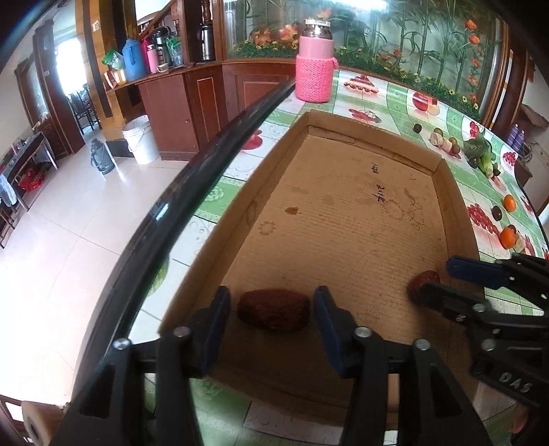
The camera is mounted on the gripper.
### distance the spot at pixel (317, 138) and the spot at pixel (308, 292)
Report lengths in centimeters. Don't use digits.
twenty-one centimetres

### Determine whether the spot at pixel (182, 297) is positioned at a distance of less than 20 centimetres from the camera. Write 1 for yes and 0 for no.
1

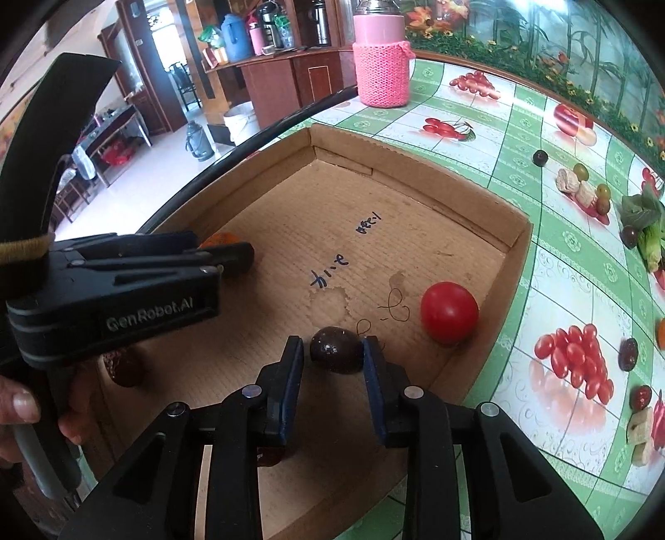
### distance the spot at pixel (134, 129) and the spot at pixel (283, 60)
Report lengths in centimeters. Don't use digits.
three hundred nineteen centimetres

### Determine whether the spot at pixel (134, 129) is positioned at a distance of less than 100 centimetres from the camera. Write 1 for yes and 0 for no.
0

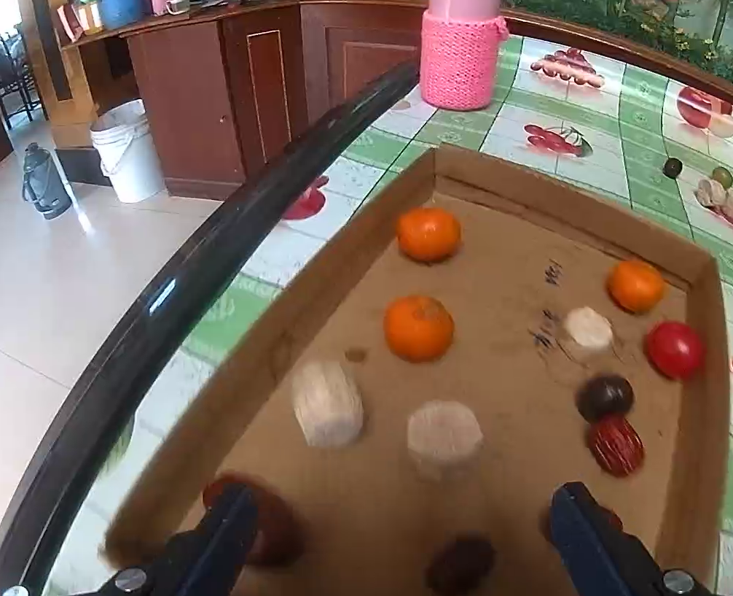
### distance the spot at pixel (58, 481) and the spot at pixel (144, 250)
Report lengths in centimeters. Don't use digits.
one hundred forty-seven centimetres

### Determine whether the spot at pixel (537, 279) is positioned at a distance of less than 51 centimetres from the camera. Write 1 for yes and 0 for no.
1

